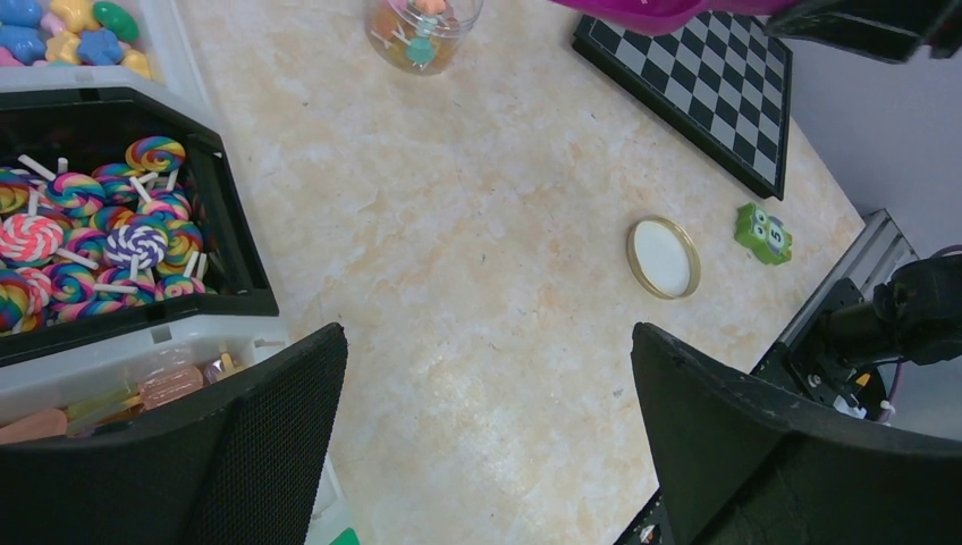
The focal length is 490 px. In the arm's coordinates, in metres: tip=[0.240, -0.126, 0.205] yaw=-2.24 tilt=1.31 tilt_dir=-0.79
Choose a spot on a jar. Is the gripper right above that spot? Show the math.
Jar: pixel (415, 39)
Where the gripper would land: (364, 416)
Error right in the picture ≈ 0.002 m
Error up in the picture ≈ 0.291 m
Picture right, in the arm's axes = (cos(yaw), sin(yaw)) = (cos(-2.24), sin(-2.24)) = (-0.620, -0.784)
Picture up, in the arm's axes = (-sin(yaw), cos(yaw)) = (0.784, -0.620)
Move = error right × picture right + error up × picture up = 0.002 × (-0.620, -0.784) + 0.291 × (0.784, -0.620) = (0.227, -0.182) m
Target = tip + move = (0.240, -0.126) + (0.227, -0.182) = (0.467, -0.308) m
Distance to move = √(0.227² + (-0.182)²) = 0.291 m
Lined up (within 0.02 m)? 0.291 ≥ 0.02, so no
